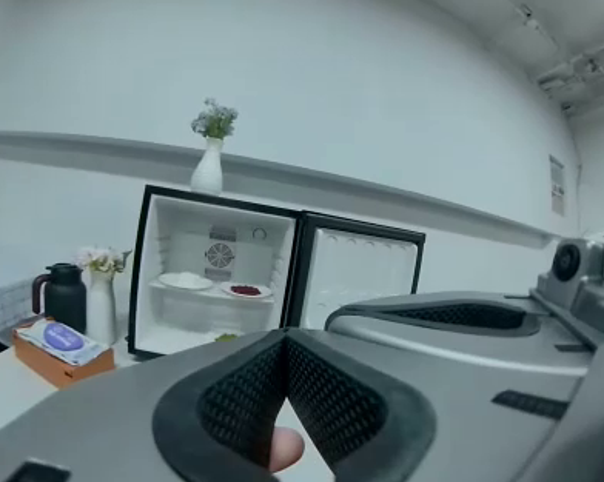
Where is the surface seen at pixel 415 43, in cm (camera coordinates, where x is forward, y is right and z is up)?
(115.8, 78.4, 127.4)

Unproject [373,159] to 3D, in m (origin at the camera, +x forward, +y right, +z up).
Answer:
(1.108, 0.365, 0.405)

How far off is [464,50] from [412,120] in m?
1.032

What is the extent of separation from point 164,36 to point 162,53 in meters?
0.124

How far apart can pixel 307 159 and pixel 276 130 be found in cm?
19.9

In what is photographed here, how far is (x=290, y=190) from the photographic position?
3.636ft

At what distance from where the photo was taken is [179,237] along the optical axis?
2.374 feet

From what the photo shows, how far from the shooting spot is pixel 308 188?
1.127 m

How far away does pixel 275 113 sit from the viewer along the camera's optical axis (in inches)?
38.87

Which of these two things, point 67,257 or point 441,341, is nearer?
point 441,341

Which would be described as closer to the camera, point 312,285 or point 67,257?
point 312,285

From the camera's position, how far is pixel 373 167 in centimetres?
111.0

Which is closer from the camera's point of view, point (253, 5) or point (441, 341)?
point (441, 341)

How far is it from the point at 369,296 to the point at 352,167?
66.7cm

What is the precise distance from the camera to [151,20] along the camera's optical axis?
792 mm

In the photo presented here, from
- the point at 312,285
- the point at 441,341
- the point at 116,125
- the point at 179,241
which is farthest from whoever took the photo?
the point at 116,125

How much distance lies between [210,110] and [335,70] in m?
0.798

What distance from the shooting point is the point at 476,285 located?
1.441m

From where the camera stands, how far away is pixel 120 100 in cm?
80.9

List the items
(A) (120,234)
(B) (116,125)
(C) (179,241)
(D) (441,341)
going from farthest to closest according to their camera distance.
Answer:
(A) (120,234), (B) (116,125), (C) (179,241), (D) (441,341)

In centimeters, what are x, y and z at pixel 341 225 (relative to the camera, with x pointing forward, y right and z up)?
(60.4, 10.3, 3.9)

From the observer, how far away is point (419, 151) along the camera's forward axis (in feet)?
3.859

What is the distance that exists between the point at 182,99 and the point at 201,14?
573 millimetres
